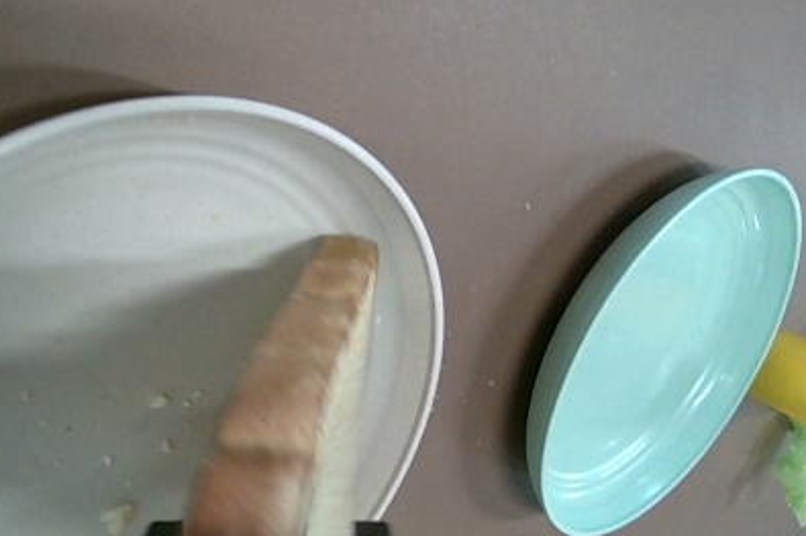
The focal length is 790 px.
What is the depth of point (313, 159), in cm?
21.8
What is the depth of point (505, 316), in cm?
32.7
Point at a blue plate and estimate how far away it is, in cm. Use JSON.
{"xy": [660, 345], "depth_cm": 41.3}
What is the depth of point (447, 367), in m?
0.318
